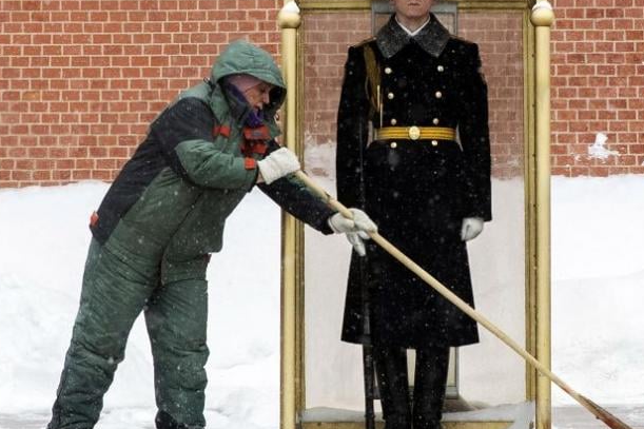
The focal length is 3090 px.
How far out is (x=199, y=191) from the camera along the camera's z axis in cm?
1076

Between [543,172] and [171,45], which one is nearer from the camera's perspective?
[543,172]

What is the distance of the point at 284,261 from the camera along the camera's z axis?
36.6 feet

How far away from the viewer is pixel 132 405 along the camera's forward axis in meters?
14.8

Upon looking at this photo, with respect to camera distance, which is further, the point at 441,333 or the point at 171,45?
the point at 171,45

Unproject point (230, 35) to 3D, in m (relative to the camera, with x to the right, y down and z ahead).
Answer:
(-0.57, -1.11, 19.10)

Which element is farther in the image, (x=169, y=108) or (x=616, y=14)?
(x=616, y=14)

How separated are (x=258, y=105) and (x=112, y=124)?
829 centimetres

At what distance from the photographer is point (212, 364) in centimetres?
1657

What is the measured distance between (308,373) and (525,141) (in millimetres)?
1219

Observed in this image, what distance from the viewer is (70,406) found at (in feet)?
35.4

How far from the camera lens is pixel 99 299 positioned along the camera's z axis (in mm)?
10843

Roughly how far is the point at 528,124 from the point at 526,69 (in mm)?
225

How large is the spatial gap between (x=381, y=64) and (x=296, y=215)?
89 centimetres

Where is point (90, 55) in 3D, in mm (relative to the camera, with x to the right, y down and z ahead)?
(-1438, -987, 19159)

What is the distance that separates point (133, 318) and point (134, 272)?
292 millimetres

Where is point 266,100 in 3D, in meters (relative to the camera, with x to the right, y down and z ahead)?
(-0.20, -0.40, 10.94)

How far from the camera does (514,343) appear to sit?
11.0 meters

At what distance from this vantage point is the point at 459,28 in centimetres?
1190

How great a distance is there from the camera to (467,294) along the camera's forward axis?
37.8 feet

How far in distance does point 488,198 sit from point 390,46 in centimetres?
67
